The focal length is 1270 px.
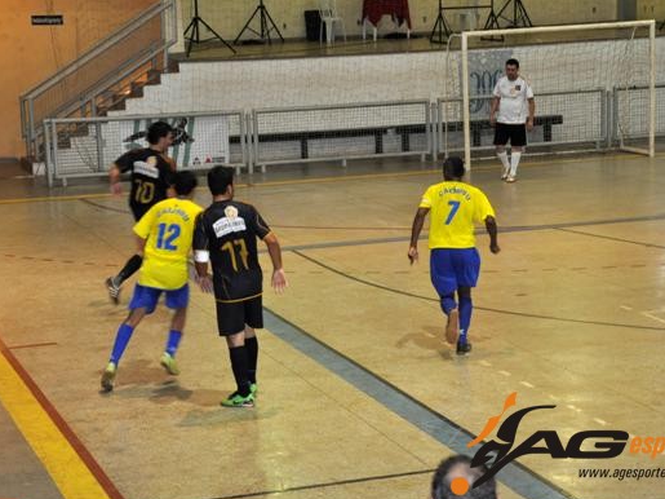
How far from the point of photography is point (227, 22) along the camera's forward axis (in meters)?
30.6

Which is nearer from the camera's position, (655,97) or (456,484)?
(456,484)

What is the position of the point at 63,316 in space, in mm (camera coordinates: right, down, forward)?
(-2706, 670, 12810)

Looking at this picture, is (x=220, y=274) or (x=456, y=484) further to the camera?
(x=220, y=274)

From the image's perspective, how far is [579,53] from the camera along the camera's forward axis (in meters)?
27.0

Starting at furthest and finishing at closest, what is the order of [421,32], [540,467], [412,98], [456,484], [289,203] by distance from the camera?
[421,32] → [412,98] → [289,203] → [540,467] → [456,484]

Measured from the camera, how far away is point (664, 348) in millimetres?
10914

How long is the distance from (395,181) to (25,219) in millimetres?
6570

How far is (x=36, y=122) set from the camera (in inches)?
1086

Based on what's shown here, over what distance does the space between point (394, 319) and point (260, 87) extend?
1380cm

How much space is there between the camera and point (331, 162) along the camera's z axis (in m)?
25.5

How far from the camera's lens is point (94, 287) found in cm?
1409

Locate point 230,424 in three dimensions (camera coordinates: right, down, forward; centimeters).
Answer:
(-75, 129, 933)

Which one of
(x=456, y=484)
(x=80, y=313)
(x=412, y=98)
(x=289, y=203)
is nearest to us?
(x=456, y=484)

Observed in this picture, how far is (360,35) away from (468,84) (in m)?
7.86

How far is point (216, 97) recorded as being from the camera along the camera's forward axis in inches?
988

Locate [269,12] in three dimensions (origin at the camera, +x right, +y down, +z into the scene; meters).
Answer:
(-1.55, -5.79, 31.03)

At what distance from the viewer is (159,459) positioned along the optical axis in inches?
338

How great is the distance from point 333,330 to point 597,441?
3.72m

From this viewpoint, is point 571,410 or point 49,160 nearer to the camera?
point 571,410

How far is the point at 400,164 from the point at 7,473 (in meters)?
16.9

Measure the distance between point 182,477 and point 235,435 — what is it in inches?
35.7

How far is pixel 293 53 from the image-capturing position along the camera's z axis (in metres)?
26.4
